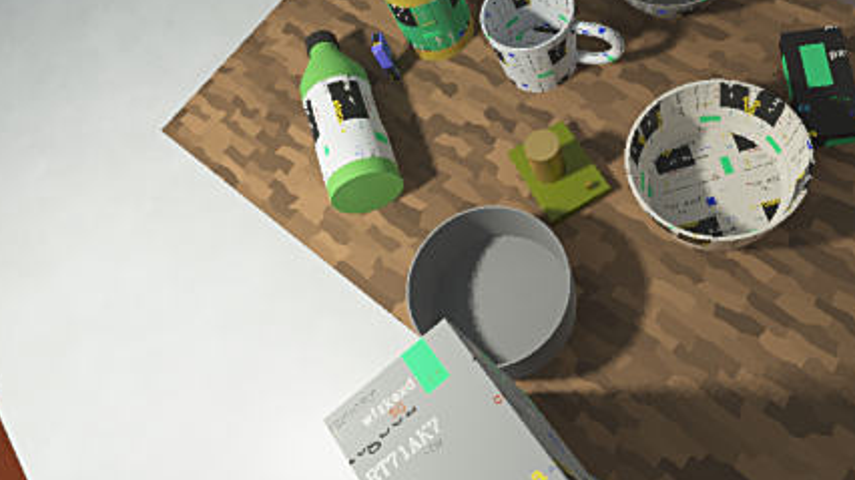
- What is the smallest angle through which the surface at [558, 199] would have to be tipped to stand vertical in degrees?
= 90
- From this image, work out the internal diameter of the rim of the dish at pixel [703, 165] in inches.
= 4.8
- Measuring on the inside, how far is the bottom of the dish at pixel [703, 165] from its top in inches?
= 2.0
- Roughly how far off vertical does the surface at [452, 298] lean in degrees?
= 90
